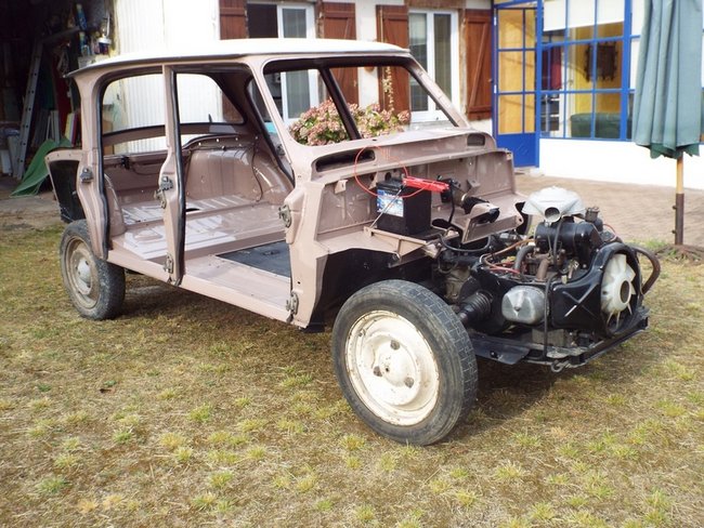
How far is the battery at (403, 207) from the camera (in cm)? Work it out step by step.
Edge pixels: (401, 179), (401, 235)
Actual size ≈ 28.8 cm
Size in pixels = 235 - 179 = 56 px
Focal length ≈ 750 px
Distance = focal length · actual size / size in pixels = 750 · 28.8 / 56 = 385.7 cm
